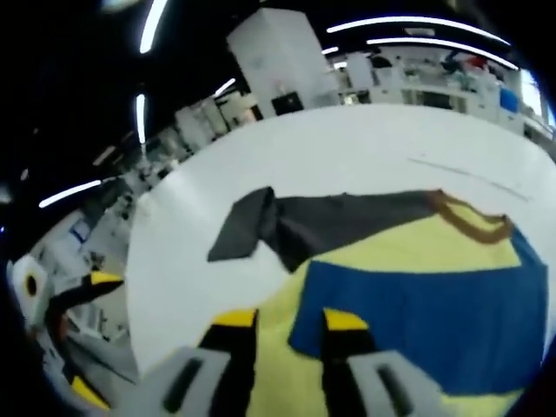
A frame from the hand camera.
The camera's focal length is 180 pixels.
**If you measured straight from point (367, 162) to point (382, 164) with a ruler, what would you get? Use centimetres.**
3.1 centimetres

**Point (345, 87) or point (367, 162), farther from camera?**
Point (345, 87)

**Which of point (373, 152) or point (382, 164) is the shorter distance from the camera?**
Point (382, 164)

